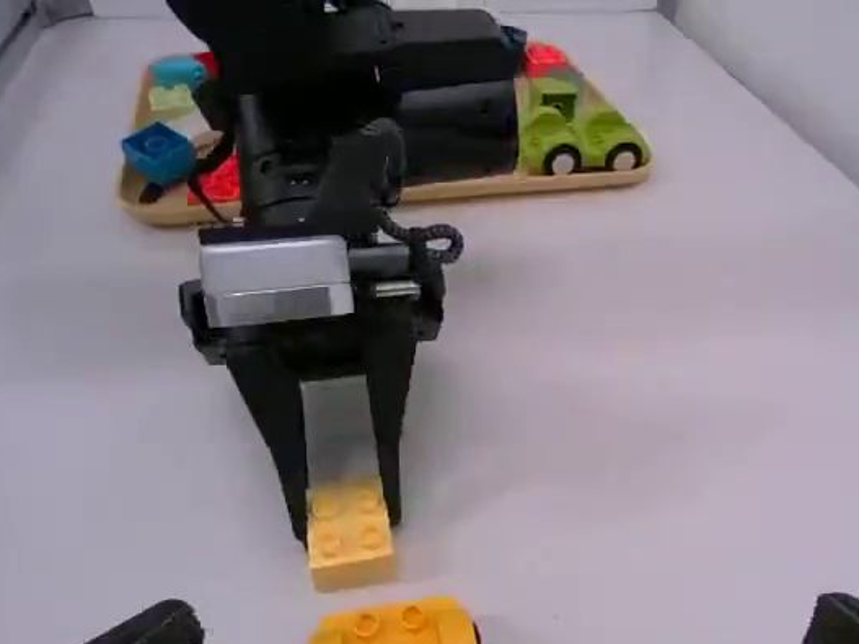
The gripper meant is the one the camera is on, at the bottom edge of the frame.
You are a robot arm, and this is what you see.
Q1. Say whether the blue block @ 158,152 is less than 0.3 meters from the pincer tips.
Options: No | Yes
A1. No

